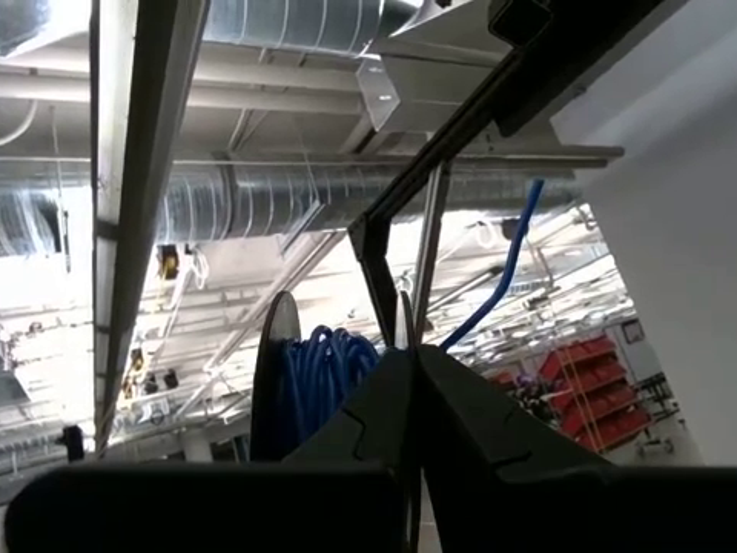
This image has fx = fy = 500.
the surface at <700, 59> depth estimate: 9.9 ft
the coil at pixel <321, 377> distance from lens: 0.4 ft
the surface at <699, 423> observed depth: 10.8 ft
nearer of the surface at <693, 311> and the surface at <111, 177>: the surface at <111, 177>
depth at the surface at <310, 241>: 12.7 ft
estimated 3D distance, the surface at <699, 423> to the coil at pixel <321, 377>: 13.1 ft
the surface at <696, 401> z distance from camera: 10.8 ft
